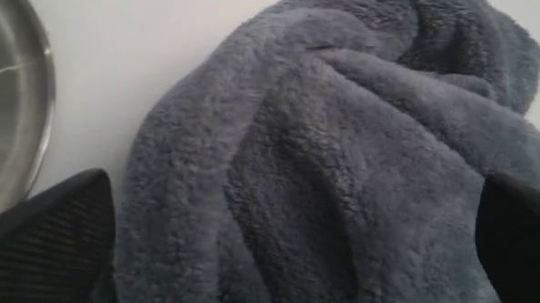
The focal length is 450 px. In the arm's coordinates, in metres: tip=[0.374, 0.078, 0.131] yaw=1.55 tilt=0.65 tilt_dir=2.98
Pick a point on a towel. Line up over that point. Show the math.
Towel: at (305, 174)
Where the gripper would land: (277, 229)
Error right in the picture ≈ 0.010 m
Error up in the picture ≈ 0.019 m
Picture right, in the arm's axes = (cos(yaw), sin(yaw)) = (cos(1.55), sin(1.55)) = (0.021, 1.000)
Picture up, in the arm's axes = (-sin(yaw), cos(yaw)) = (-1.000, 0.021)
Move = error right × picture right + error up × picture up = 0.010 × (0.021, 1.000) + 0.019 × (-1.000, 0.021) = (-0.019, 0.010) m
Goal = tip + move = (0.374, 0.078) + (-0.019, 0.010) = (0.355, 0.088) m
Length of the move = √((-0.019)² + 0.010²) = 0.021 m
Lined up before the move (within 0.02 m)? 0.021 ≥ 0.02, so no
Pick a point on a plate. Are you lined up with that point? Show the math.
Plate: at (27, 70)
Where the gripper would land: (277, 229)
Error right in the picture ≈ -0.140 m
Error up in the picture ≈ 0.088 m
Picture right, in the arm's axes = (cos(yaw), sin(yaw)) = (cos(1.55), sin(1.55)) = (0.021, 1.000)
Picture up, in the arm's axes = (-sin(yaw), cos(yaw)) = (-1.000, 0.021)
Move = error right × picture right + error up × picture up = -0.140 × (0.021, 1.000) + 0.088 × (-1.000, 0.021) = (-0.091, -0.138) m
Goal = tip + move = (0.374, 0.078) + (-0.091, -0.138) = (0.283, -0.060) m
Length of the move = √((-0.091)² + (-0.138)²) = 0.165 m
Lined up (within 0.02 m)? 0.165 ≥ 0.02, so no
